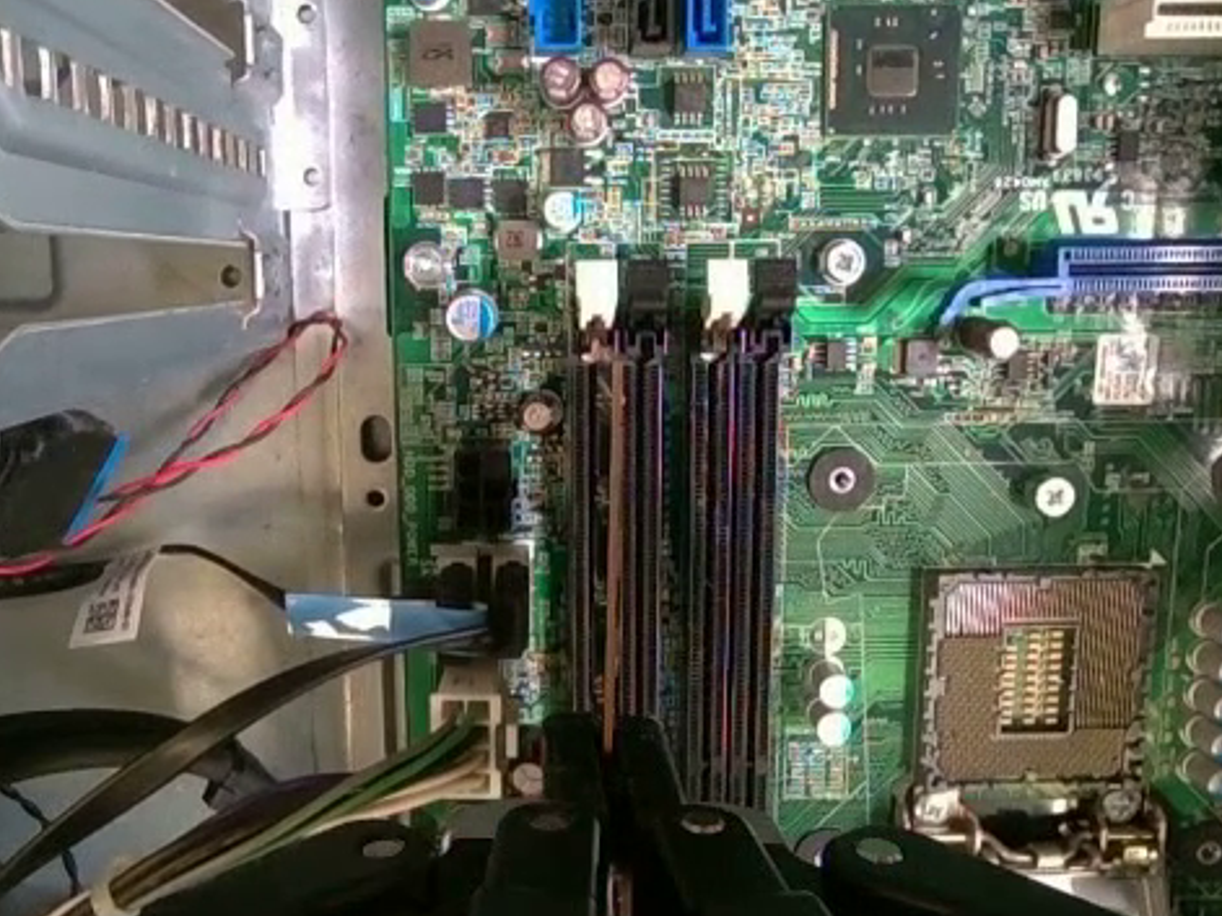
If you index the photo as a matrix with rows counted from the top, does the CPU socket seen at (1036, 683) sit in an earlier row than the ram seen at (613, 502)?
A. no B. yes
Answer:
A. no
Moving from the ram seen at (613, 502) to the CPU socket seen at (1036, 683), does the horizontal pixel coordinate increase?
A. yes B. no
Answer:
A. yes
Suppose I mirror this picture across its horizontal axis. Would the CPU socket seen at (1036, 683) then appear on the right or left?
A. left B. right
Answer:
B. right
